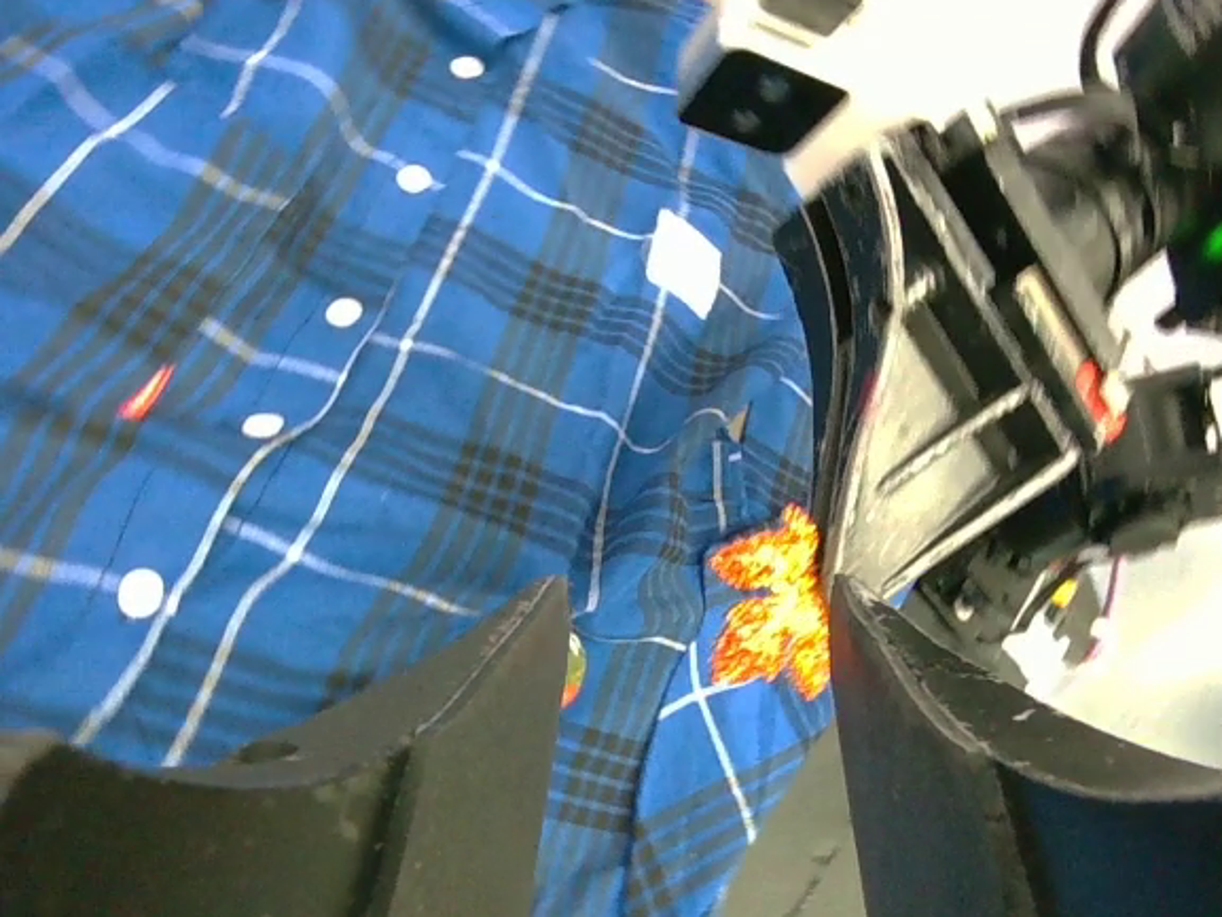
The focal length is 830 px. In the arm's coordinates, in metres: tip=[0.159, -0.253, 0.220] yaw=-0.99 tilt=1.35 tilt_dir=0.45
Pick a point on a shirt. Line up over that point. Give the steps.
Shirt: at (392, 310)
Going straight down, the gripper lands at: (425, 743)
Offset right in the image ≈ -0.042 m
Offset up in the image ≈ 0.179 m
Image right, in the arm's axes = (cos(yaw), sin(yaw)) = (cos(-0.99), sin(-0.99)) = (0.549, -0.836)
Image up, in the arm's axes = (-sin(yaw), cos(yaw)) = (0.836, 0.549)
Move = offset right × image right + offset up × image up = -0.042 × (0.549, -0.836) + 0.179 × (0.836, 0.549) = (0.127, 0.133) m
Goal = tip + move = (0.159, -0.253) + (0.127, 0.133) = (0.286, -0.120) m
Length of the move = √(0.127² + 0.133²) = 0.184 m
Lined up before the move (within 0.02 m)? 0.184 ≥ 0.02, so no
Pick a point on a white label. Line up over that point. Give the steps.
White label: at (685, 257)
Going straight down, the gripper lands at: (425, 743)
Offset right in the image ≈ 0.100 m
Offset up in the image ≈ 0.264 m
Image right, in the arm's axes = (cos(yaw), sin(yaw)) = (cos(-0.99), sin(-0.99)) = (0.549, -0.836)
Image up, in the arm's axes = (-sin(yaw), cos(yaw)) = (0.836, 0.549)
Move = offset right × image right + offset up × image up = 0.100 × (0.549, -0.836) + 0.264 × (0.836, 0.549) = (0.276, 0.061) m
Goal = tip + move = (0.159, -0.253) + (0.276, 0.061) = (0.435, -0.192) m
Length of the move = √(0.276² + 0.061²) = 0.283 m
Lined up before the move (within 0.02 m)? 0.283 ≥ 0.02, so no
